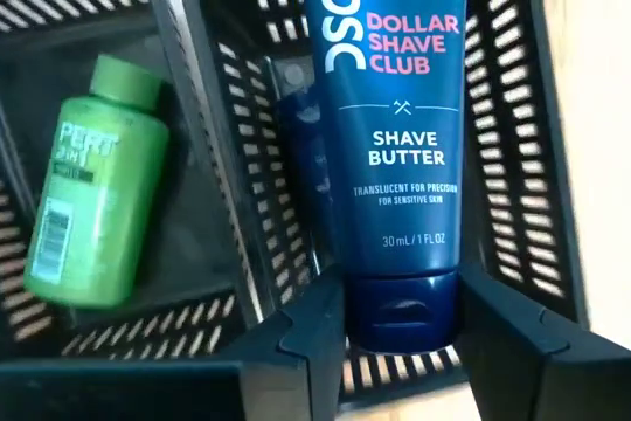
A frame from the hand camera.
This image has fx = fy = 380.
If the dark blue shave-butter tube is nudged a bit to the left in the camera view, does the horizontal gap between it and the green bottle seen at 97,192 shrink? Format: JSON
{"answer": "yes"}

Adding atmospheric haze in post, where far objects fade toward gray, which of the green bottle seen at 97,192 or the dark blue shave-butter tube would keep more of its original color? Format: JSON
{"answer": "the dark blue shave-butter tube"}

Is `depth(the green bottle seen at 97,192) - depth(the dark blue shave-butter tube)` positive or negative? Format: JSON
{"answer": "positive"}

Of right or left, which half of the picture contains the green bottle seen at 97,192? Format: JSON
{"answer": "left"}

